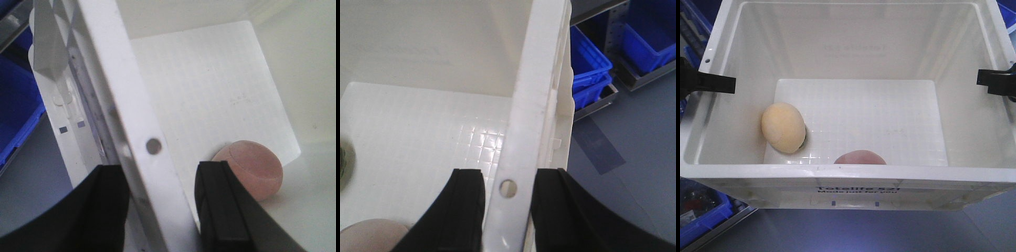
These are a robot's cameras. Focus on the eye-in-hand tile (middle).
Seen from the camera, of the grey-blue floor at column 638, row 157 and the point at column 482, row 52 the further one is the grey-blue floor at column 638, row 157.
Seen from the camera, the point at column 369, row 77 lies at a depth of 0.412 metres.
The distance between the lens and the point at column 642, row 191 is 1.119 metres.
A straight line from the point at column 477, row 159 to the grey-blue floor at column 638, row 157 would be 1.048 metres long.
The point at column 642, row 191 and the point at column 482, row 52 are 1.103 metres apart.
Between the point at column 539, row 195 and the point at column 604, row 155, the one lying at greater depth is the point at column 604, row 155.
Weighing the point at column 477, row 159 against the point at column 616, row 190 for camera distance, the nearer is the point at column 477, row 159.
